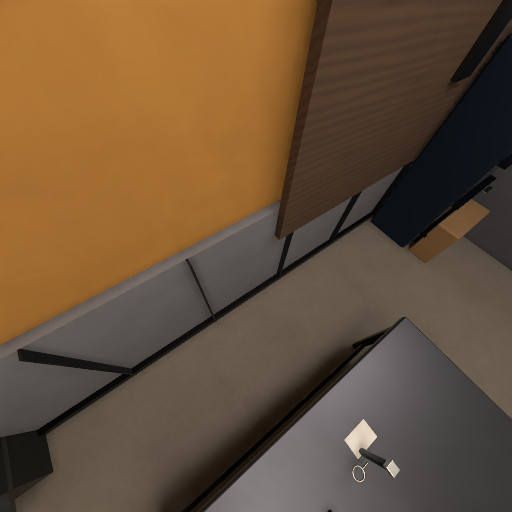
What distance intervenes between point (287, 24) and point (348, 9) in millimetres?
197

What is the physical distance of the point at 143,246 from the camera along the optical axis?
3.717 ft

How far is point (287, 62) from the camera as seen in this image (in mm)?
877

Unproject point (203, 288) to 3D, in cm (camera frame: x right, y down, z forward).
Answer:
(-40.4, 25.0, 173.3)

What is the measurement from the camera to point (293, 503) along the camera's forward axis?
110.1 centimetres

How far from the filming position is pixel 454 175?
82.09 inches

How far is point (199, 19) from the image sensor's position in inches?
24.77

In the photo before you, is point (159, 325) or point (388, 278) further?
point (388, 278)

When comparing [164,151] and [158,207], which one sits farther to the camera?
[158,207]

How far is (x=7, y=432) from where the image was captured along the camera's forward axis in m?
1.54

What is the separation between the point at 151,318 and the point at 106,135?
123.5 cm

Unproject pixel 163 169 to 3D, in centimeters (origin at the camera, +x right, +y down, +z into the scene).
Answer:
(-36.7, -34.3, 89.4)

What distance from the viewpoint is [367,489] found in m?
1.14

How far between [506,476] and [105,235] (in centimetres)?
232.9

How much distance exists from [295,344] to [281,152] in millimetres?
1820

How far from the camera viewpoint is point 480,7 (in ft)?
3.73

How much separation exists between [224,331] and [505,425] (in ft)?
6.72

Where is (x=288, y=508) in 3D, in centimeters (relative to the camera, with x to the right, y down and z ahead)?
(15.8, 122.5, 109.1)

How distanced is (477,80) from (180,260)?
8.261 feet

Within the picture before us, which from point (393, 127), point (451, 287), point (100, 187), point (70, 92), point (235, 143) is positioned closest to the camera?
point (70, 92)

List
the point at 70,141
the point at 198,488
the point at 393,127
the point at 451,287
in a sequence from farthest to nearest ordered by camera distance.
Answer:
the point at 451,287 > the point at 198,488 > the point at 393,127 > the point at 70,141

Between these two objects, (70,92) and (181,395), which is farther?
(181,395)

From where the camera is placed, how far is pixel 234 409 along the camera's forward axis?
1987mm
